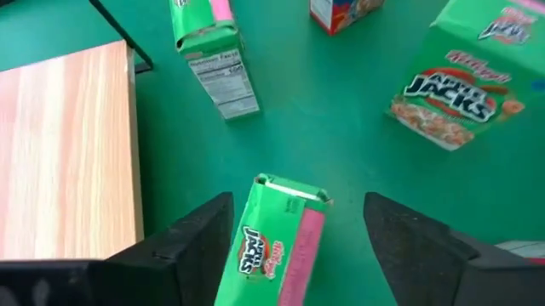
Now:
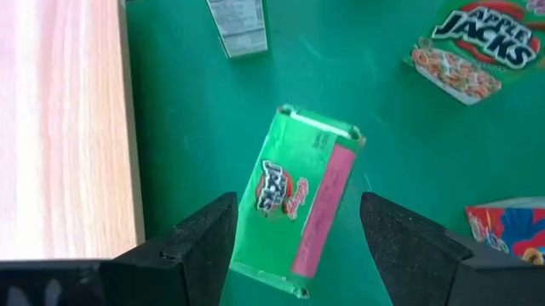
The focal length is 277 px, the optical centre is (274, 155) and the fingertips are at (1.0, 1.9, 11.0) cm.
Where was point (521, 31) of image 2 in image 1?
[476, 92]
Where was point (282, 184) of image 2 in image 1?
[260, 248]
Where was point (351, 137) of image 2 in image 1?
[320, 199]
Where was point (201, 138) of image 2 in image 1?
[201, 193]
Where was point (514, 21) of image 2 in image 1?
[469, 84]
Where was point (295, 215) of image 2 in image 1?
[273, 275]
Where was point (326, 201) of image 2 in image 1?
[301, 261]
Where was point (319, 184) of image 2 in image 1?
[293, 245]
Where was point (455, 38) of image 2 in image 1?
[423, 96]
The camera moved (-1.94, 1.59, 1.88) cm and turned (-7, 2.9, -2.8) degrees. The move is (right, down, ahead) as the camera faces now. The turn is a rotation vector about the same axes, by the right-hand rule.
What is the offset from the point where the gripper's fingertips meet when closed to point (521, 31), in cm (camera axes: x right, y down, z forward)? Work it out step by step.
Match in image 1: (476, 92)
Lens distortion: small
With the camera's turn undone = (476, 92) rotated by (7, -2.9, 2.8) degrees = (465, 68)
Shift in x = 465 - 521 = -56 px
Pixels from centre = 465 - 274 = 191 px
Depth = (focal length · move right - pixels from centre · move ahead) / shift = (277 · (-1.94) - 191 · 1.88) / (-56) = (-537.38 - 359.08) / (-56) = -896.46 / (-56) = 16.0 cm
Right of the camera = (x - centre x) · depth / focal length = (521 - 274) · 16.0 / 277 = 14.3 cm
Down from the camera = (y - centre y) · depth / focal length = (31 - 155) · 16.0 / 277 = -7.2 cm
From the fingertips = (right, down, depth) - fingertips = (14.3, -7.2, 16.0) - (1.0, 1.9, 11.0) = (13.3, -9.1, 5.0) cm
Between the fingers? no
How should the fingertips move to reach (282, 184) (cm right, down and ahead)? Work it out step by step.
Match in image 1: (260, 248)
Lens distortion: small
With the camera's turn undone = (260, 248) rotated by (7, -2.9, 2.8) degrees = (243, 211)
Shift in x = 243 - 282 = -39 px
Pixels from centre = 243 - 274 = -31 px
Depth = (focal length · move right - pixels from centre · move ahead) / shift = (277 · (-1.94) - (-31) · 1.88) / (-39) = (-537.38 - (-58.28)) / (-39) = -479.1 / (-39) = 12.3 cm
Right of the camera = (x - centre x) · depth / focal length = (282 - 274) · 12.3 / 277 = 0.4 cm
Down from the camera = (y - centre y) · depth / focal length = (184 - 155) · 12.3 / 277 = 1.3 cm
From the fingertips = (right, down, depth) - fingertips = (0.4, 1.3, 12.3) - (1.0, 1.9, 11.0) = (-0.6, -0.6, 1.3) cm
Between the fingers? maybe
